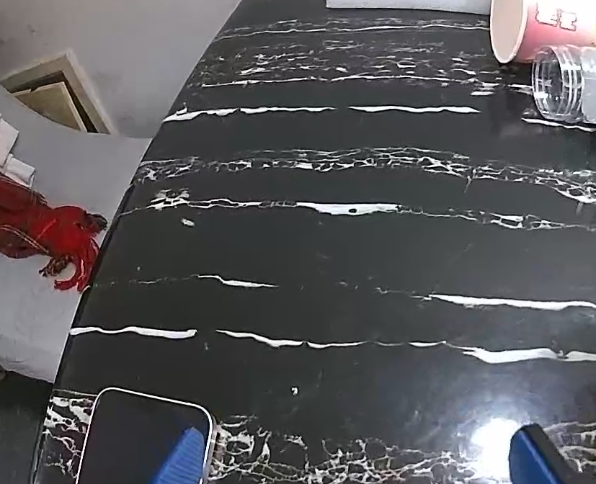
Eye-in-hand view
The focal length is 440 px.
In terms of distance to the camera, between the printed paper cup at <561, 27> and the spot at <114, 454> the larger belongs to the printed paper cup at <561, 27>.
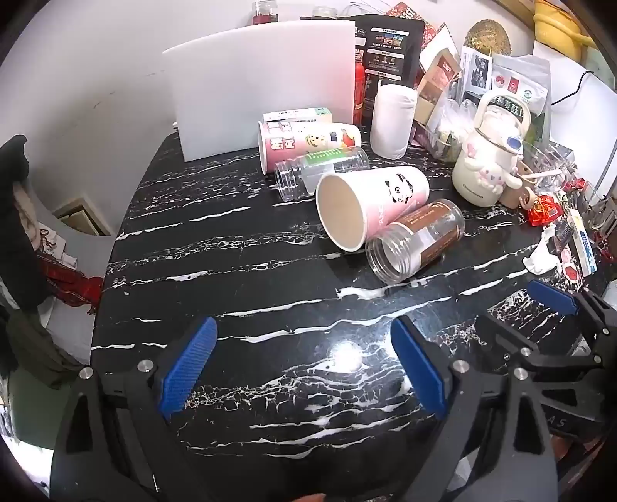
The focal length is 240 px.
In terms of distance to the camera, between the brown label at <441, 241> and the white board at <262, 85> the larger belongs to the white board.
